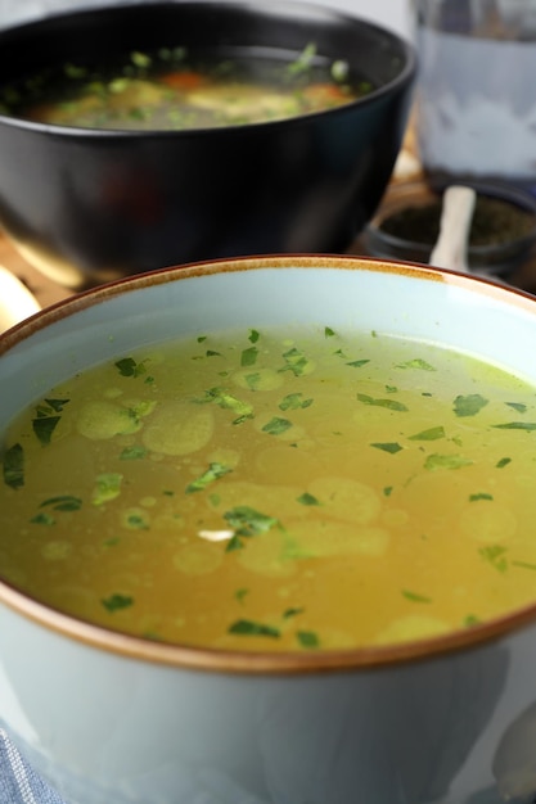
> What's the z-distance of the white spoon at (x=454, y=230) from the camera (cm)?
64.0
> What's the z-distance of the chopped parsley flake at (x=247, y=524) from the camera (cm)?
41.7
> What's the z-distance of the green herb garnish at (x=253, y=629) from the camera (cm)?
38.3
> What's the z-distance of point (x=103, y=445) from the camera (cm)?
45.9
